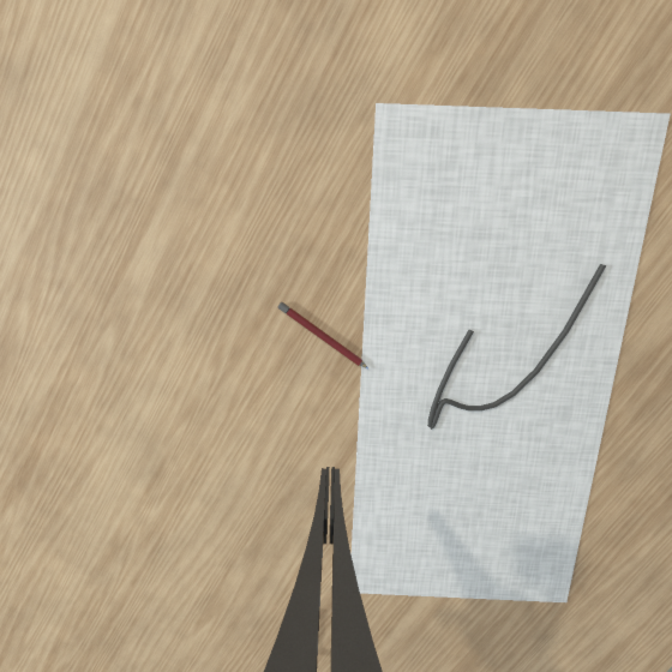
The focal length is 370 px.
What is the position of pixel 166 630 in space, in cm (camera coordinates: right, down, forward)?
(-19.9, 34.5, 43.7)

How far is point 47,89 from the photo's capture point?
0.313m

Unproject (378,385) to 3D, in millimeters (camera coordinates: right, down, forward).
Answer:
(42, 49, 364)

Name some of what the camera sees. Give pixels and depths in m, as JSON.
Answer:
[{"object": "pen", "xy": [321, 335], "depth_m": 0.346}]

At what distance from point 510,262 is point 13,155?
44.8cm

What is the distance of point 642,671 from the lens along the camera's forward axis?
43.8cm

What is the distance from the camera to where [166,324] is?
0.356m

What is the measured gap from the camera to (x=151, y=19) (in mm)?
301

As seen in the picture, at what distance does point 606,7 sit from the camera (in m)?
0.294

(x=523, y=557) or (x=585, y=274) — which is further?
(x=523, y=557)

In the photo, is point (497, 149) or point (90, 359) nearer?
point (497, 149)

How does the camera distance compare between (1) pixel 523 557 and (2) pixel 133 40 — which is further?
(1) pixel 523 557

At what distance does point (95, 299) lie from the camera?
352 mm

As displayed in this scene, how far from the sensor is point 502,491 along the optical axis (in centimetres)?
38.7

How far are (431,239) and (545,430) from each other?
0.222m

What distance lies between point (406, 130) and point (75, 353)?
0.371 m

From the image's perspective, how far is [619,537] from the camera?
1.308 feet

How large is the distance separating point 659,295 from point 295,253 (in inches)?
13.23
